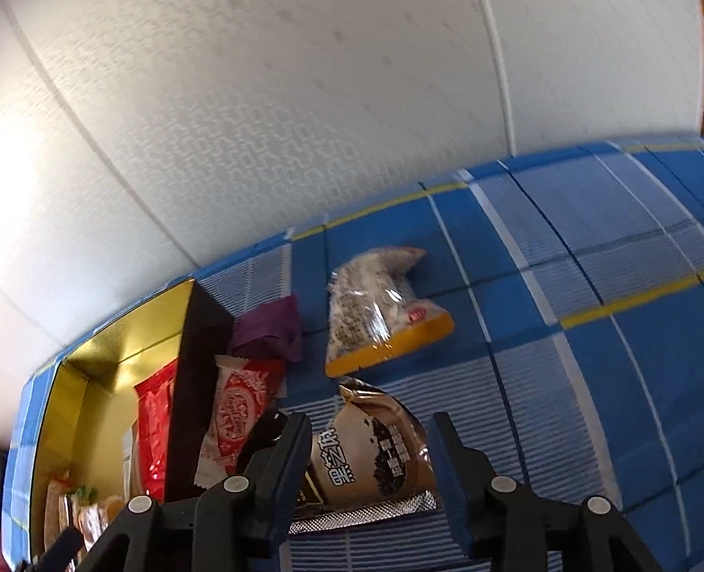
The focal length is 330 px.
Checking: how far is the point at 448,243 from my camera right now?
23.5 centimeters or so.
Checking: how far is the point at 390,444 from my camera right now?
13.3 centimeters or so.
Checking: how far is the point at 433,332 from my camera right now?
17.7 centimeters or so.
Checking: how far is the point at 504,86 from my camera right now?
26.4 centimeters or so.
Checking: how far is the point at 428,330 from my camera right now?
17.6 centimeters or so.
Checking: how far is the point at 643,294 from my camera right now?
14.9 centimeters or so.
